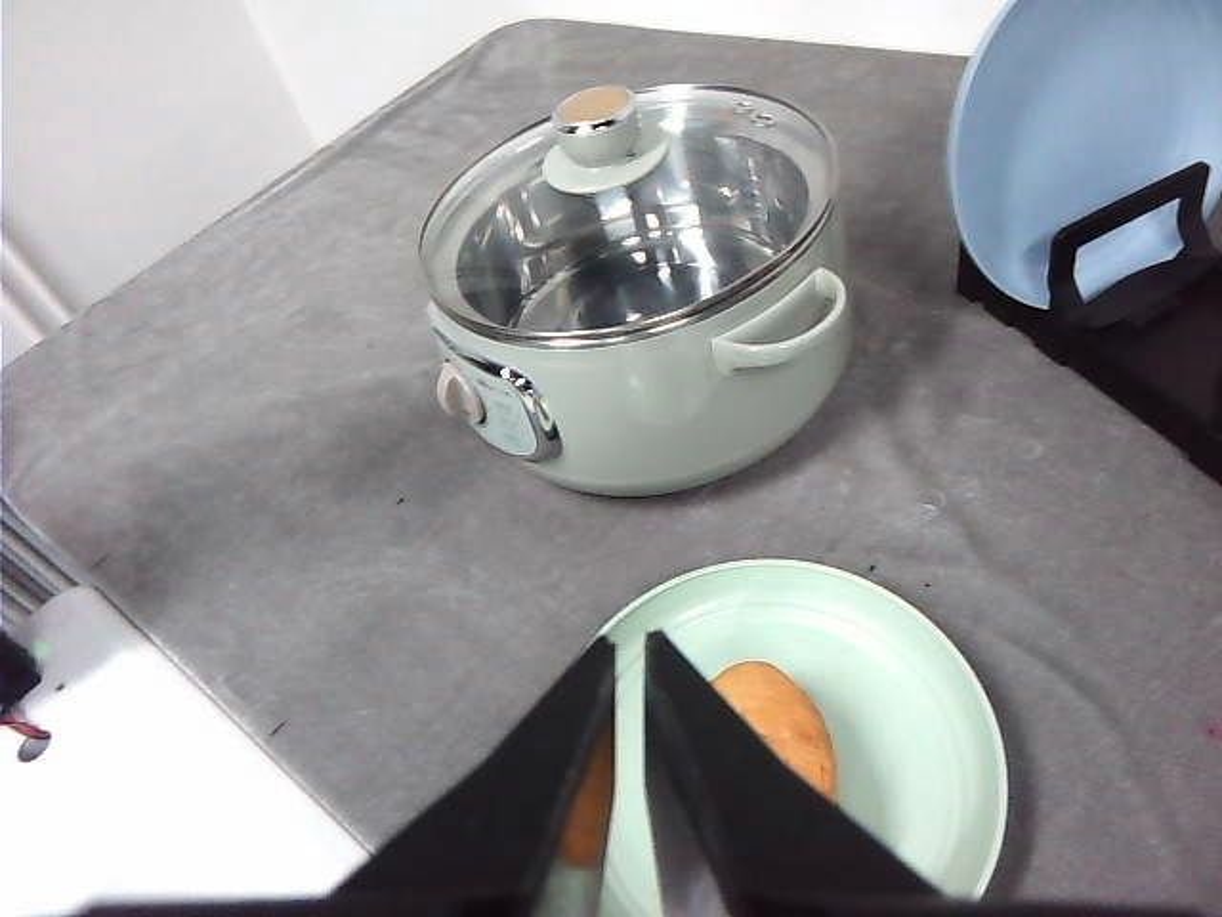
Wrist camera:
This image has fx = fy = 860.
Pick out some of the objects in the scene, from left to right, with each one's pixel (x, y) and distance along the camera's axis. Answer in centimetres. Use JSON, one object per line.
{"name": "glass pot lid", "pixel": [621, 213], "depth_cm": 56.1}
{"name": "pale green electric pot", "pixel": [644, 293], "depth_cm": 56.4}
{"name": "orange-brown oval food", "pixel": [778, 709], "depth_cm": 35.7}
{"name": "light green plate", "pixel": [917, 740], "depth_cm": 38.3}
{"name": "light blue plate", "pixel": [1066, 109], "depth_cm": 49.7}
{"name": "black dish rack", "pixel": [1152, 342], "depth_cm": 49.6}

